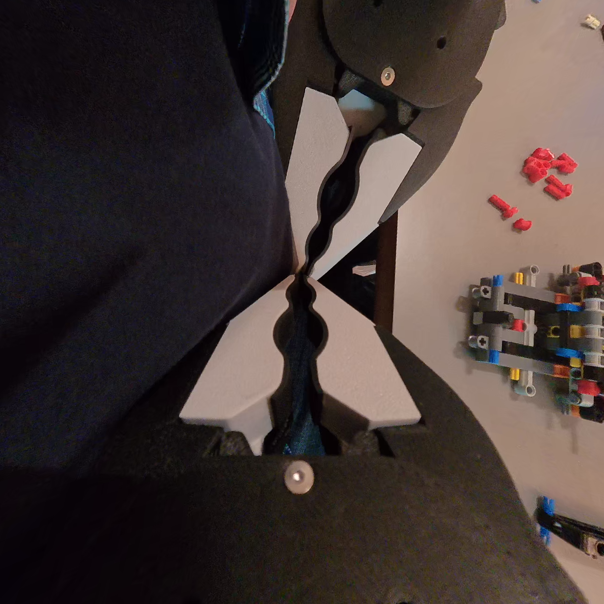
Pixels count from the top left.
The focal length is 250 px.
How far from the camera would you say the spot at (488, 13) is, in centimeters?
10.0 cm
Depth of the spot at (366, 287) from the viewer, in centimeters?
18.8 cm
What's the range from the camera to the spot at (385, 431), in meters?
0.062 m
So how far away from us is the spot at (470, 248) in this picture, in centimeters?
18.3 cm
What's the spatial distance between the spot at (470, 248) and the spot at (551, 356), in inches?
3.4 in
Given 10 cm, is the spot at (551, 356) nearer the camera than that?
No
